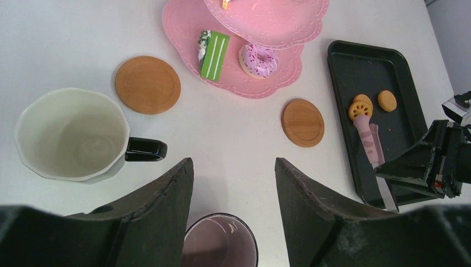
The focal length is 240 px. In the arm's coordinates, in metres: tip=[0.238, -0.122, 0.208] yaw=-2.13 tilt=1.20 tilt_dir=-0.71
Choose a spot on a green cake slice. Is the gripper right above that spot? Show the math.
Green cake slice: pixel (211, 67)
Going straight down, the gripper lands at: (181, 187)
Gap right in the picture ≈ 0.028 m
Gap up in the picture ≈ 0.177 m
Picture right, in the arm's axes = (cos(yaw), sin(yaw)) = (cos(-2.13), sin(-2.13)) = (-0.531, -0.848)
Picture up, in the arm's axes = (-sin(yaw), cos(yaw)) = (0.848, -0.531)
Move = gap right × picture right + gap up × picture up = 0.028 × (-0.531, -0.848) + 0.177 × (0.848, -0.531) = (0.135, -0.118) m
New position = tip + move = (0.238, -0.122) + (0.135, -0.118) = (0.373, -0.240) m
Length of the move = √(0.135² + (-0.118)²) = 0.179 m
Lined up (within 0.02 m)? 0.179 ≥ 0.02, so no
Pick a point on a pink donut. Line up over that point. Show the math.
Pink donut: pixel (257, 57)
Going straight down, the gripper lands at: (181, 187)
Gap right in the picture ≈ 0.107 m
Gap up in the picture ≈ 0.216 m
Picture right, in the arm's axes = (cos(yaw), sin(yaw)) = (cos(-2.13), sin(-2.13)) = (-0.531, -0.848)
Picture up, in the arm's axes = (-sin(yaw), cos(yaw)) = (0.848, -0.531)
Move = gap right × picture right + gap up × picture up = 0.107 × (-0.531, -0.848) + 0.216 × (0.848, -0.531) = (0.126, -0.205) m
New position = tip + move = (0.238, -0.122) + (0.126, -0.205) = (0.364, -0.327) m
Length of the move = √(0.126² + (-0.205)²) = 0.241 m
Already lined up (within 0.02 m)? 0.241 ≥ 0.02, so no
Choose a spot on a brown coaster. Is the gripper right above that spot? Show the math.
Brown coaster: pixel (146, 80)
Going straight down, the gripper lands at: (181, 187)
Gap right in the picture ≈ -0.063 m
Gap up in the picture ≈ 0.151 m
Picture right, in the arm's axes = (cos(yaw), sin(yaw)) = (cos(-2.13), sin(-2.13)) = (-0.531, -0.848)
Picture up, in the arm's axes = (-sin(yaw), cos(yaw)) = (0.848, -0.531)
Move = gap right × picture right + gap up × picture up = -0.063 × (-0.531, -0.848) + 0.151 × (0.848, -0.531) = (0.162, -0.027) m
New position = tip + move = (0.238, -0.122) + (0.162, -0.027) = (0.400, -0.149) m
Length of the move = √(0.162² + (-0.027)²) = 0.164 m
Lined up (within 0.02 m)? 0.164 ≥ 0.02, so no
